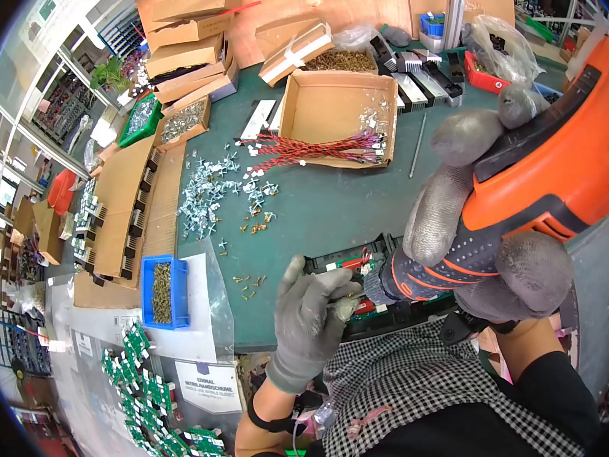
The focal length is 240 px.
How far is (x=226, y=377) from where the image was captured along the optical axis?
0.36 metres

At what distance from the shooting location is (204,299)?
0.42 m

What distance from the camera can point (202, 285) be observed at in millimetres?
430

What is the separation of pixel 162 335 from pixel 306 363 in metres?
0.39

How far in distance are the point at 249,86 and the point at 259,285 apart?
573mm

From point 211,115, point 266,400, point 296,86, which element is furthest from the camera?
point 211,115

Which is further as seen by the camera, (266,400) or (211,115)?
(211,115)

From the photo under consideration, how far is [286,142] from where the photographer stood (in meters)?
0.42

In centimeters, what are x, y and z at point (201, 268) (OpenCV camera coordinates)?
(-21.0, 8.2, 44.2)

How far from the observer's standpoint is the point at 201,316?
0.41m

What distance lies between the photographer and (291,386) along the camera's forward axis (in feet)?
0.73

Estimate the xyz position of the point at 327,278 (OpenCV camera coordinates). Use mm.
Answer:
(21, 47, 217)

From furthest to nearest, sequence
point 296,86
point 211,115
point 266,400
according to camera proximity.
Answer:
point 211,115 → point 296,86 → point 266,400

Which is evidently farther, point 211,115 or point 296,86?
point 211,115

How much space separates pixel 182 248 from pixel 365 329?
407 mm

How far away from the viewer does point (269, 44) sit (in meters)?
0.55

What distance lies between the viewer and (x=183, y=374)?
0.38m

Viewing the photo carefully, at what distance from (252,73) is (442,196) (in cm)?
77.7

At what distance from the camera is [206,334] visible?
1.296 ft

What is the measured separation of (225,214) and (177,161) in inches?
10.13

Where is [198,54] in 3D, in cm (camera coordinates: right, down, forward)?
(-28.5, -44.9, 43.9)

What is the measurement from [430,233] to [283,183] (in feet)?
1.30
